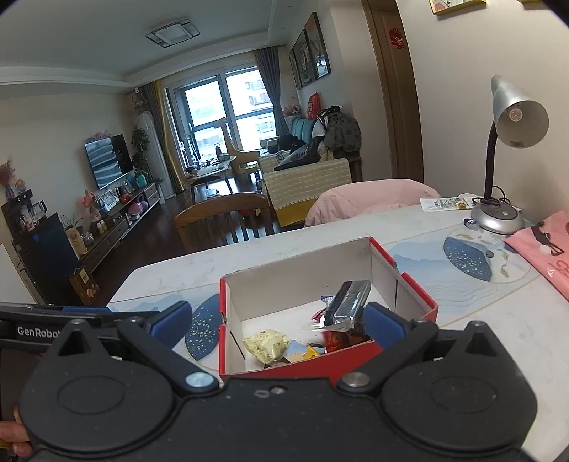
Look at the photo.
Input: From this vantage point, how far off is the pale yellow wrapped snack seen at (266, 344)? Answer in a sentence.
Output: The camera sees the pale yellow wrapped snack seen at (266, 344) at a depth of 37.4 cm.
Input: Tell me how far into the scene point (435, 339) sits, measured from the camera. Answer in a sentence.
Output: Seen from the camera, point (435, 339) lies at a depth of 7.5 cm.
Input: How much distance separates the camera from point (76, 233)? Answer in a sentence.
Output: Looking through the camera, point (76, 233) is about 214.3 cm away.
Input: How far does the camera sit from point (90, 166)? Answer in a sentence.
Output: In this image, the depth of point (90, 166) is roughly 285.1 cm.
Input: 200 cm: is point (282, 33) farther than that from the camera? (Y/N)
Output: Y
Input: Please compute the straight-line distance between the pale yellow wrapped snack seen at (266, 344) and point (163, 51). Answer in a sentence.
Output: The real-world distance between the pale yellow wrapped snack seen at (266, 344) and point (163, 51) is approximately 458.5 cm.
